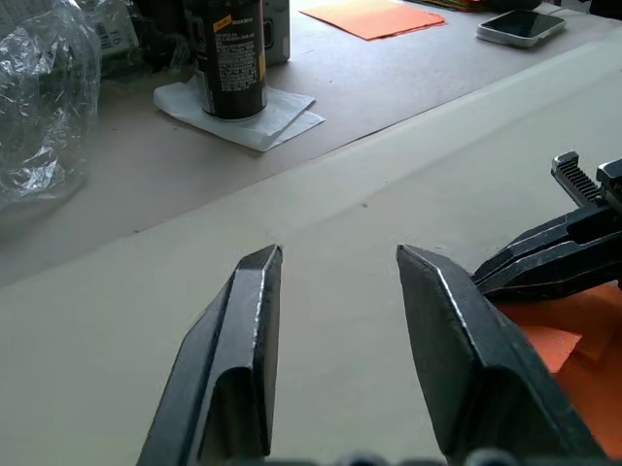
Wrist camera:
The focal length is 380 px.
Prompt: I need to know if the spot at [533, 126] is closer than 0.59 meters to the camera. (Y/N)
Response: Y

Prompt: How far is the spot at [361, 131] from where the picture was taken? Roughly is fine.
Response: I'd say 31 centimeters.

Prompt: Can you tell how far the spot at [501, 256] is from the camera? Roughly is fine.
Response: The spot at [501, 256] sits about 18 centimeters away.

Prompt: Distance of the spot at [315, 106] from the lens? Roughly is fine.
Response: About 34 centimeters from the camera.

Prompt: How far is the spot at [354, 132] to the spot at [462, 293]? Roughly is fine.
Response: 26 centimeters

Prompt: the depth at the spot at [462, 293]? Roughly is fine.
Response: The camera is 7 centimeters from the spot at [462, 293].

